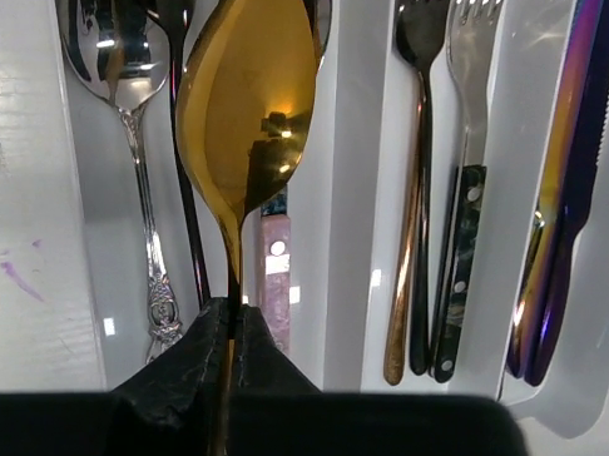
Is the gripper lined up with the slim polished metal spoon @ (117, 48) to within 5 cm? Return a boolean.
False
Is the gripper lined up with the pinkish handle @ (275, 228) to within 3 cm? Return a boolean.
True
Is the gripper lined up with the gold spoon @ (247, 94) to within 4 cm? Return a boolean.
False
Forward distance along the gripper's axis, fingertips to the gold spoon @ (247, 94)? Tell me briefly.
Roughly 1.9 cm.
Forward distance along the gripper's axis, fingertips to the pinkish handle? Tell me briefly.
4.9 cm along the approach axis.
Where along the depth axis is the slim polished metal spoon @ (117, 48), counting from the camera? Answer in a sentence.
Its depth is about 14.3 cm.
